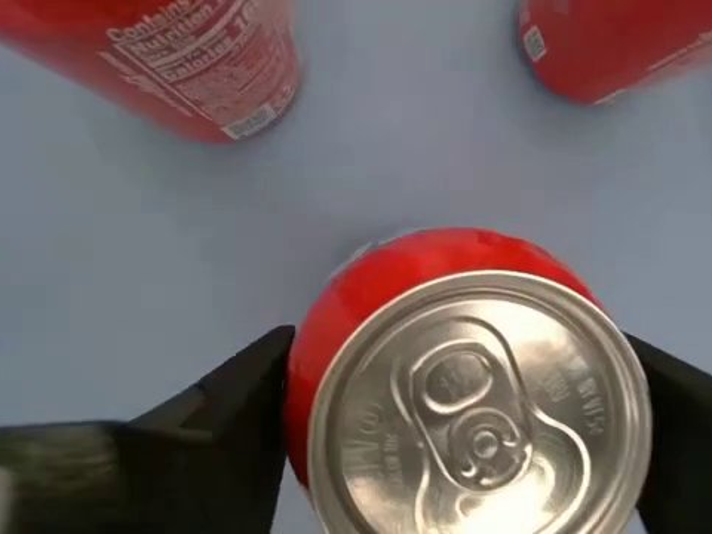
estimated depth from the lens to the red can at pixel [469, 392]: 68 mm
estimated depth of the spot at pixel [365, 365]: 67 mm
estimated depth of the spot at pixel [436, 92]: 170 mm
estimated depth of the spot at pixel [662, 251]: 174 mm
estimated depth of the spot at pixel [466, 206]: 172 mm
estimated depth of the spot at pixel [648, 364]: 80 mm
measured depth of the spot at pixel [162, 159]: 171 mm
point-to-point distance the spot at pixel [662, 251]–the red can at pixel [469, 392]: 149 mm
